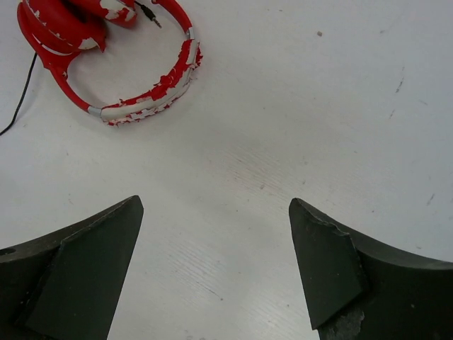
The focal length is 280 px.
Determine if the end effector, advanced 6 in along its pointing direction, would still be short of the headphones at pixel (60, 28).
Yes.
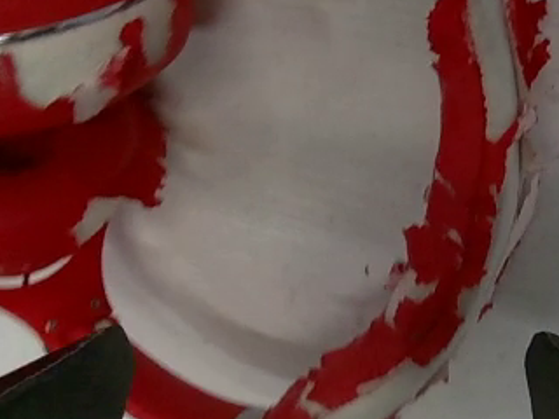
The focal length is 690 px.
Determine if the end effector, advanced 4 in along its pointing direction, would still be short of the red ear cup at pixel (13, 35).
No.
